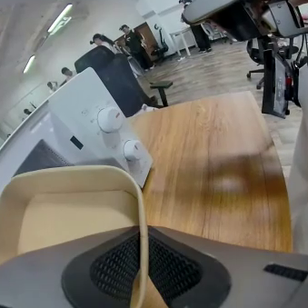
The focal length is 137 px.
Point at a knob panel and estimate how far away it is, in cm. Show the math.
Location: (104, 124)
Opposite edges: (106, 107), (115, 130)
Size in the image = sqrt((115 - 106)^2 + (130 - 107)^2) = 25 px
True size: about 3.8 cm
Depth = focal length * true size / size in the image = 137 * 3.8 / 25 = 20.8 cm
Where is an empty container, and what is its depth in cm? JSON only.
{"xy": [65, 221], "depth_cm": 12.8}
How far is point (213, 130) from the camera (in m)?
0.324
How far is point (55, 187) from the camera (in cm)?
13.2
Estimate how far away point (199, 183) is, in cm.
25.8
